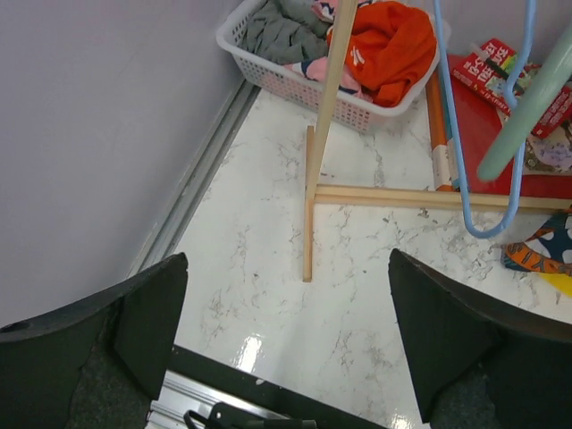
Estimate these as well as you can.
distance from camera to pixel column 313, row 158 (metres)?
=> approx. 0.45 metres
How far is pixel column 361, row 349 from where the picture was taken (metres)?
=> approx. 0.47 metres
Tell me the distance between the camera and pixel column 417, row 171. Measure in metres.
=> approx. 0.60 metres
what depth is pixel column 393, row 238 at
Measure in metres.
=> approx. 0.55 metres
Camera distance of pixel column 230, row 159 (metres)?
=> approx. 0.60 metres
Next, the distance between pixel column 361, row 349 and pixel column 393, row 238. Measure in metres.
=> approx. 0.18 metres
distance camera pixel column 127, row 238
Measure in metres.
=> approx. 0.52 metres
What's the depth of pixel column 280, row 313 in this frame (metres)?
=> approx. 0.49 metres
